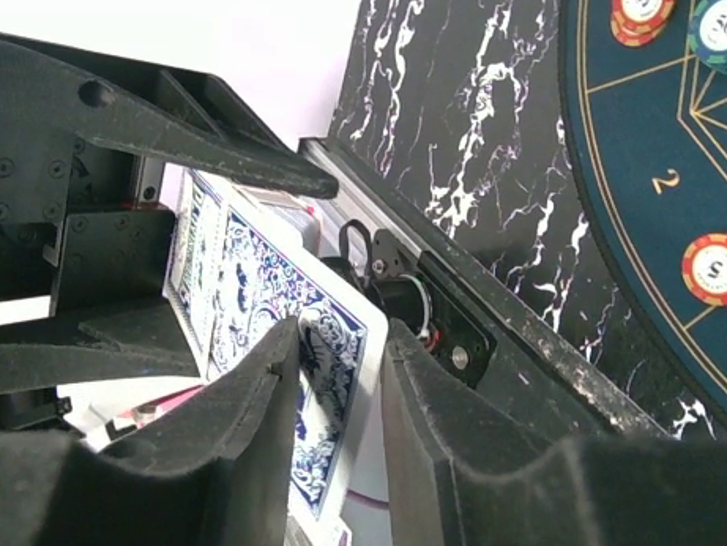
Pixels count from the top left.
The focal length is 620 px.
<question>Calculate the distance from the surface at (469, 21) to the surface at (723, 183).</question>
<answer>26.6 cm</answer>
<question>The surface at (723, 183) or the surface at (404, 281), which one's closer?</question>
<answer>the surface at (723, 183)</answer>
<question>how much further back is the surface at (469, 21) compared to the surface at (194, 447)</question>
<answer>45.1 cm</answer>
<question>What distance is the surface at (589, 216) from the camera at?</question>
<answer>43.2 cm</answer>
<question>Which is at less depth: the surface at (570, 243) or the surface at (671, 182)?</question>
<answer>the surface at (671, 182)</answer>
